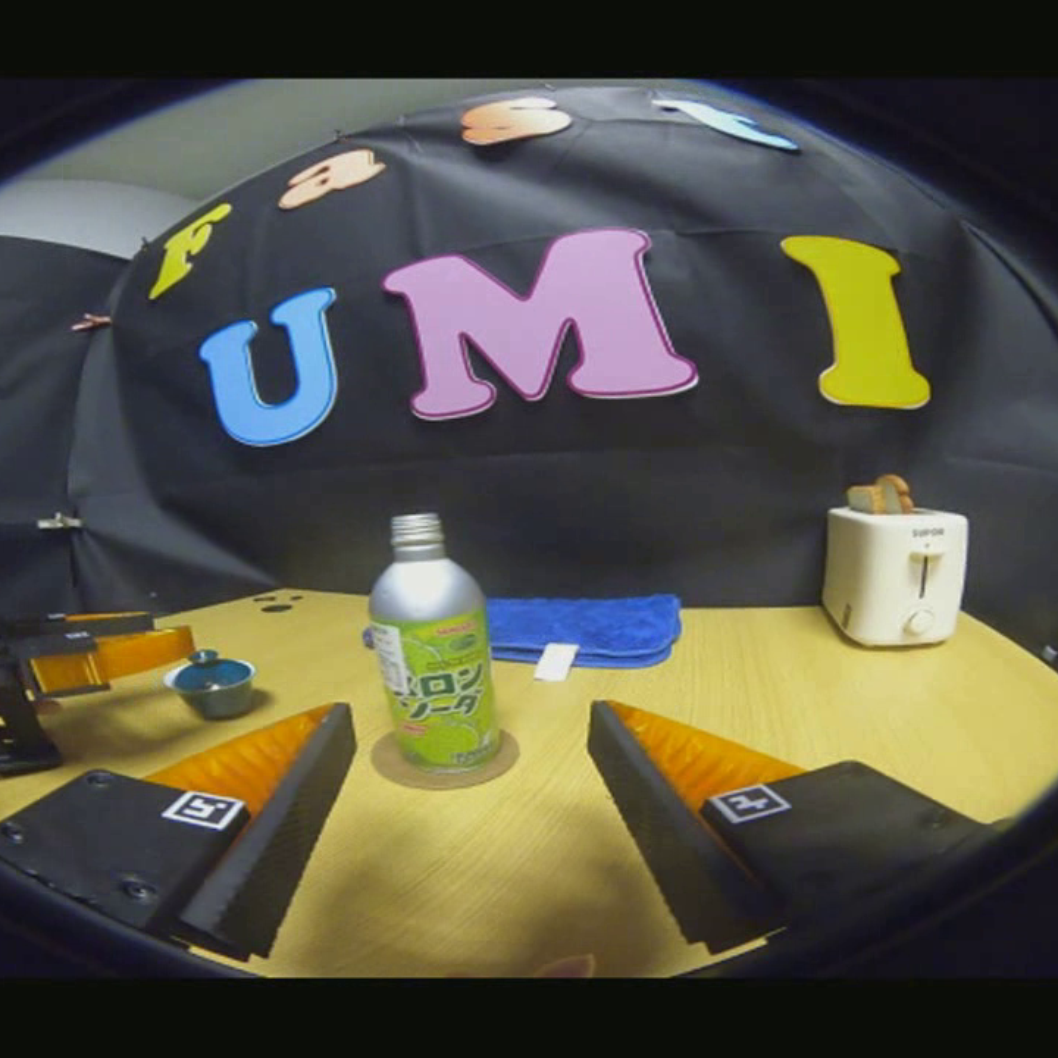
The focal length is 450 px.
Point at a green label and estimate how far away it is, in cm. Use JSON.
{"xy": [431, 661], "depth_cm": 22.0}
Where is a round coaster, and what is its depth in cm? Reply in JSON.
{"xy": [448, 779], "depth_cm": 23.9}
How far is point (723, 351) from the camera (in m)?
0.38
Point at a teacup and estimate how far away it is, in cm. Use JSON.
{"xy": [213, 682], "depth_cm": 31.5}
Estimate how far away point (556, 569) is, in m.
0.57
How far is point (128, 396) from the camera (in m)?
0.65
